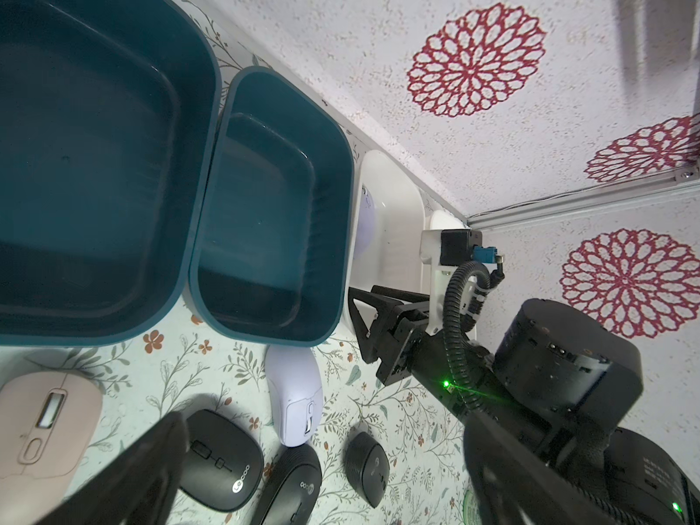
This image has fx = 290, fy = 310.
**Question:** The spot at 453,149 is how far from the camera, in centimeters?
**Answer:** Around 58.6cm.

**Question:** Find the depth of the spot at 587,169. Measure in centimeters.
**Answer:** Roughly 62.6cm from the viewpoint.

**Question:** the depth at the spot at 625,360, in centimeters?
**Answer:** Depth: 18.1cm.

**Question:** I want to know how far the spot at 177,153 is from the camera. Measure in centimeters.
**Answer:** That's 26.0cm.

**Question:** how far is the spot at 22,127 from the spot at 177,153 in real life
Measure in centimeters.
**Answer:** Looks like 10.2cm.

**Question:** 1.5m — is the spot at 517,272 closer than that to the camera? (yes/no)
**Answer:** Yes.

